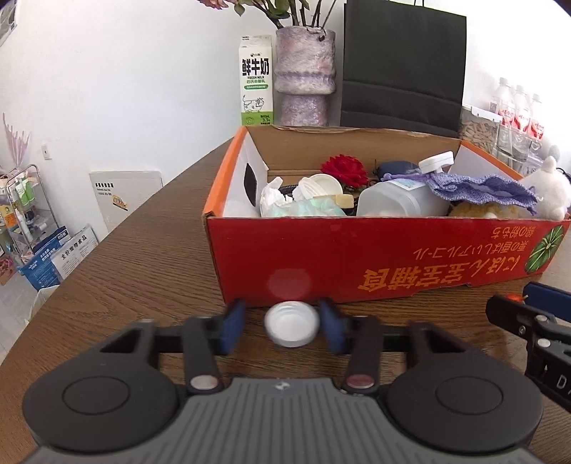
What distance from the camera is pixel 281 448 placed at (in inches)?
1.52

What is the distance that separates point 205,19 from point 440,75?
0.58m

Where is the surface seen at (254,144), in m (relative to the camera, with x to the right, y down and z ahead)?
(-0.037, -0.120, 0.322)

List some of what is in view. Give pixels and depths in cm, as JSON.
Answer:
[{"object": "desk", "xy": [143, 250], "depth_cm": 22.5}, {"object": "jug", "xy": [400, 202], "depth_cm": 15.8}, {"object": "purple knitted pouch", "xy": [478, 189], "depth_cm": 14.9}, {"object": "cap", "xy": [292, 327], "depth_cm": 14.3}]

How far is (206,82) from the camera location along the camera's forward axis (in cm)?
61.3

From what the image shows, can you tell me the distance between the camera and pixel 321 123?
21.01 inches

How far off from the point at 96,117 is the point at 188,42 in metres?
0.49

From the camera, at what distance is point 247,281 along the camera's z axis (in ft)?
0.50

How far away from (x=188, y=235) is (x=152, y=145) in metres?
0.69

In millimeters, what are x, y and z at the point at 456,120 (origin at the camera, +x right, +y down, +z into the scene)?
(356, -243, 423)

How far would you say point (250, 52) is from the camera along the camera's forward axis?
0.47 metres

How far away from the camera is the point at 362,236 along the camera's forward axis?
13.5 cm

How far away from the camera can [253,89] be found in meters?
0.52

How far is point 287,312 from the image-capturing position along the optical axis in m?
0.15

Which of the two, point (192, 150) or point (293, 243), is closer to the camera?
point (293, 243)

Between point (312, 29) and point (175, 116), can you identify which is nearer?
point (312, 29)

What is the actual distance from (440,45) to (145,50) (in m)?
0.78
